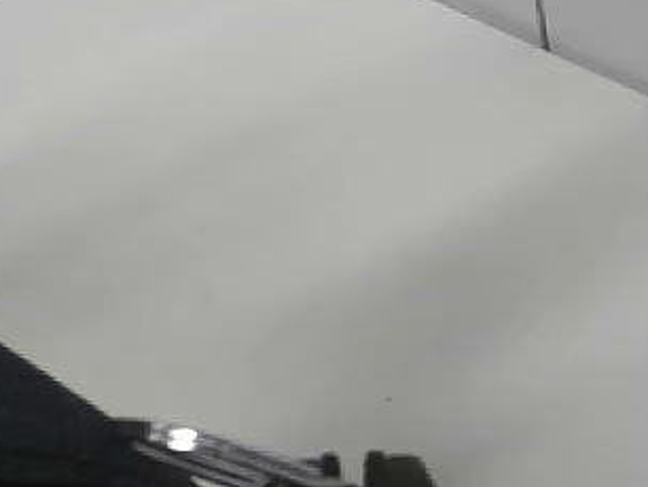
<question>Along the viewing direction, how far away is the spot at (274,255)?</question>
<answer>about 0.426 m</answer>
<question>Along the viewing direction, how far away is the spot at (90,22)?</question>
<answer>about 0.678 m</answer>
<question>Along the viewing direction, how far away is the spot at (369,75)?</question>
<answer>about 0.520 m</answer>
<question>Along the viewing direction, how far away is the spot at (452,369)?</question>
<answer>about 0.348 m</answer>
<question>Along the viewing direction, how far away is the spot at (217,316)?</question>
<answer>about 0.405 m</answer>
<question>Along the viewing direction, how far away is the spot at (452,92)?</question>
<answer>about 0.484 m</answer>
